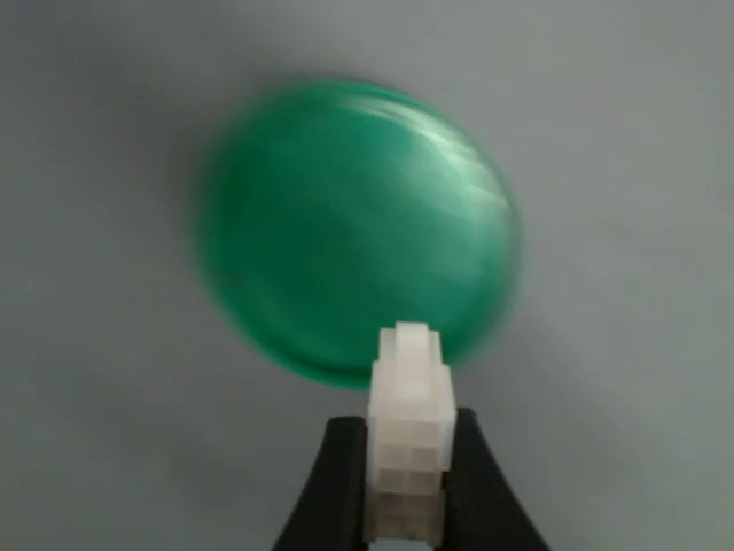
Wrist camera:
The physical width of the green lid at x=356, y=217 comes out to 9.2cm.
